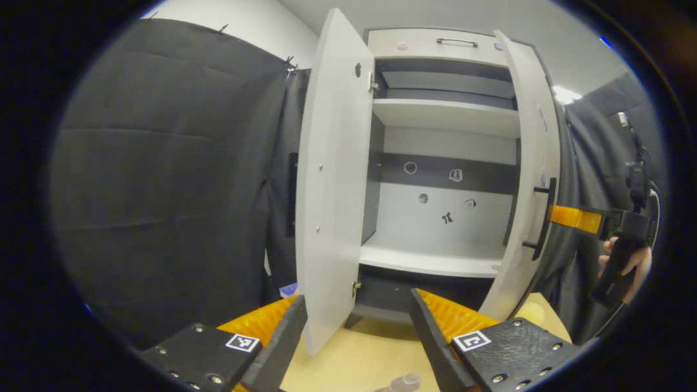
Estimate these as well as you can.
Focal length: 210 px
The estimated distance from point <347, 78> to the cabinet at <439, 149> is 500 mm.
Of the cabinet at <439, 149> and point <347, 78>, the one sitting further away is the cabinet at <439, 149>.
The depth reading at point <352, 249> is 472 mm.
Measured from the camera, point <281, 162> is 1123 mm away.
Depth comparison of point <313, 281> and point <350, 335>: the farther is point <350, 335>.
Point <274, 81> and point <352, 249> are 1217 mm apart.
